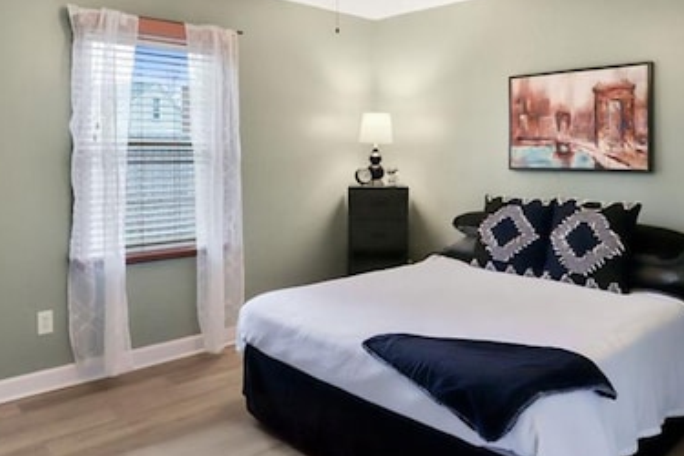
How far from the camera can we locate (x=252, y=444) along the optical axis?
2.66 metres

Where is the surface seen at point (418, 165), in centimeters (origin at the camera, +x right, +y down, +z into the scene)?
(62, -53, 455)

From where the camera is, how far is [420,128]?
451 centimetres

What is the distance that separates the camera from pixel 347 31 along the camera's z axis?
14.9 feet

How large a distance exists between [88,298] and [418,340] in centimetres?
204

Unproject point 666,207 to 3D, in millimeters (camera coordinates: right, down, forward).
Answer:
(1880, -137, 3352)

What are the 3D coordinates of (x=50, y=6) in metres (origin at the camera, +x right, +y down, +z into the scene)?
(-1.66, -1.25, 2.95)

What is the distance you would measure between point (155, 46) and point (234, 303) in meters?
1.78

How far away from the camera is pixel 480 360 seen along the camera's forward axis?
202 centimetres

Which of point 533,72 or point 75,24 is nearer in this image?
point 75,24

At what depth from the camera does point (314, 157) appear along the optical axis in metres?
4.39

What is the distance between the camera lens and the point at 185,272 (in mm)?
3703

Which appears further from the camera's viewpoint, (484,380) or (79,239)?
(79,239)

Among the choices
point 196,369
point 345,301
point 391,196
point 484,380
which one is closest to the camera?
point 484,380

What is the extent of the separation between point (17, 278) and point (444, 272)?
241cm

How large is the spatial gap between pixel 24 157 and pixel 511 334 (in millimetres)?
2636

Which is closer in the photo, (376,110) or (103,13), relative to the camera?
(103,13)

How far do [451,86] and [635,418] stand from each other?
109 inches

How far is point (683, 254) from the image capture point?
315cm

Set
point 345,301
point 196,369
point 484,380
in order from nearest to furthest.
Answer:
1. point 484,380
2. point 345,301
3. point 196,369

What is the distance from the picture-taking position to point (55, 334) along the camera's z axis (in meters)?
3.20

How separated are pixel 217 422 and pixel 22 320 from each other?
1.25 metres

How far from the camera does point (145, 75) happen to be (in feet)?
10.9
